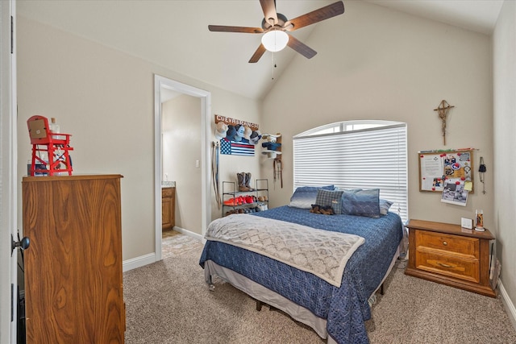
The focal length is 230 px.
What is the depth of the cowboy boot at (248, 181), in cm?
416.4
